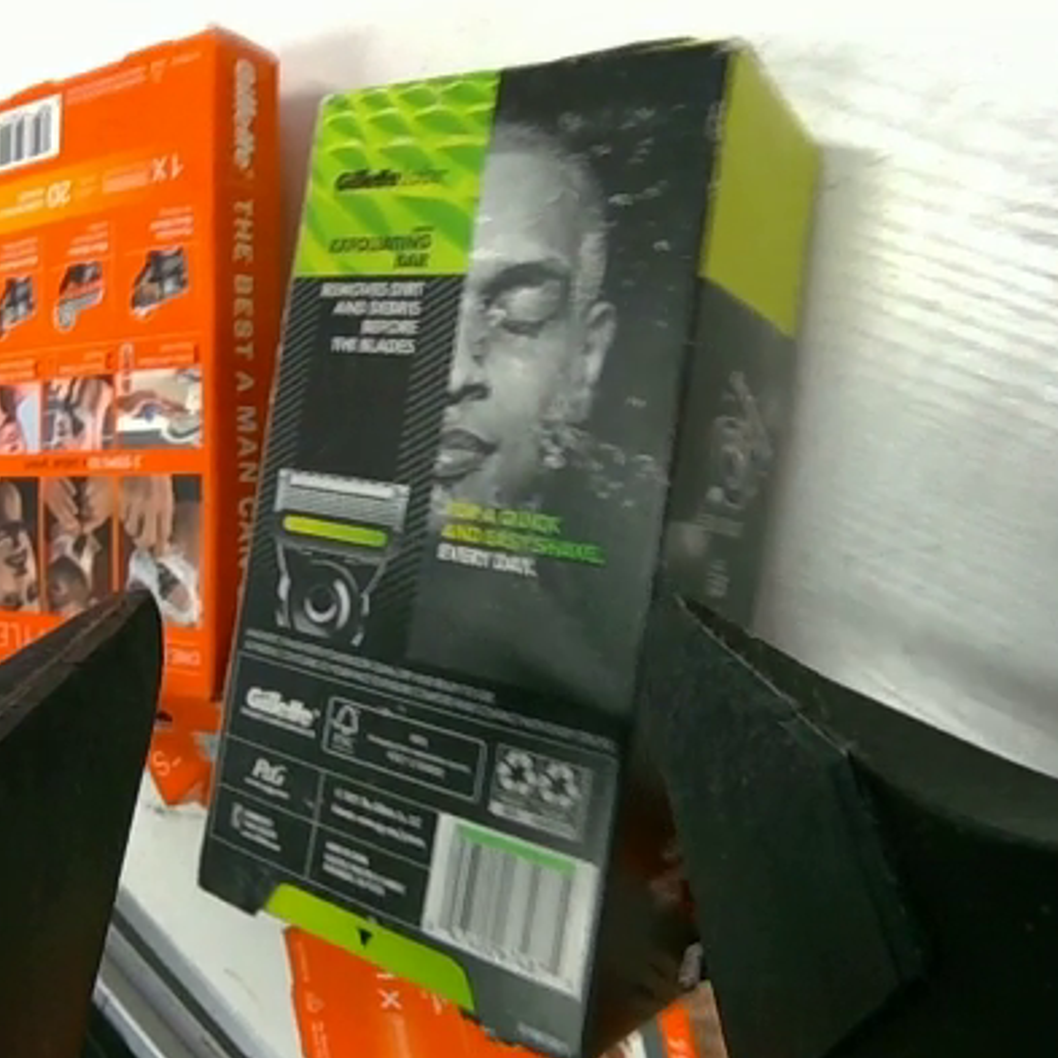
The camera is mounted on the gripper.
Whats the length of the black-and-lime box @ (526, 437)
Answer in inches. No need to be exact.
7 in
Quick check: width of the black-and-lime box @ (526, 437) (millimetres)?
106 mm
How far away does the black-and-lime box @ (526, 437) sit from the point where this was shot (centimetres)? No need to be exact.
20 cm
